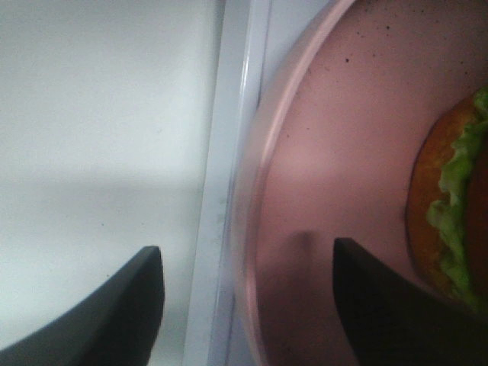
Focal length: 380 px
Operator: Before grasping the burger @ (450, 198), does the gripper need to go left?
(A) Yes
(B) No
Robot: (B)
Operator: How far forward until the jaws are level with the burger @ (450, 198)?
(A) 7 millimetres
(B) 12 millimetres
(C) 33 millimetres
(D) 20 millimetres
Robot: (C)
